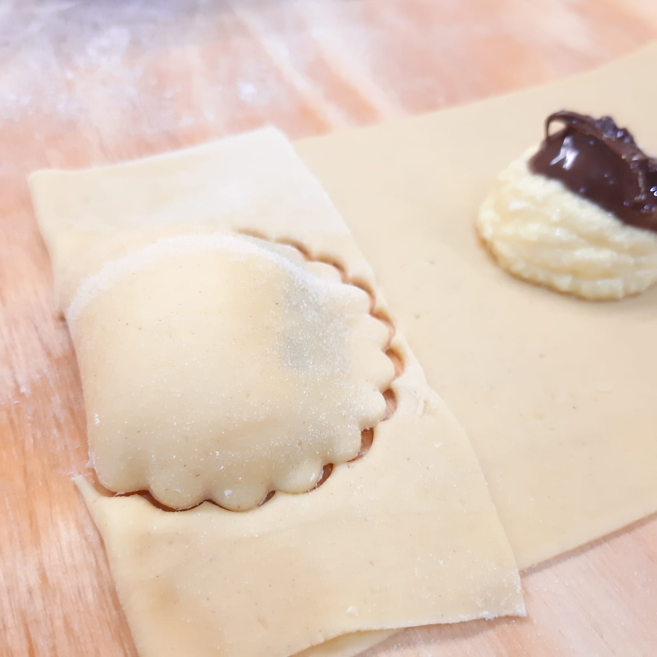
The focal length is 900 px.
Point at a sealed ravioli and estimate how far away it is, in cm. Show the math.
Location: (223, 366)
Edges: (75, 345), (386, 387)
Size in the image = √((386 - 75)² + (387 - 345)²) = 314 px
Actual size ≈ 6.0 cm
Distance = focal length · actual size / size in the image = 900 · 6.0 / 314 = 17.2 cm
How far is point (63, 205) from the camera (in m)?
0.214
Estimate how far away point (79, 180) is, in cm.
22.1
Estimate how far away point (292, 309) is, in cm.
18.3
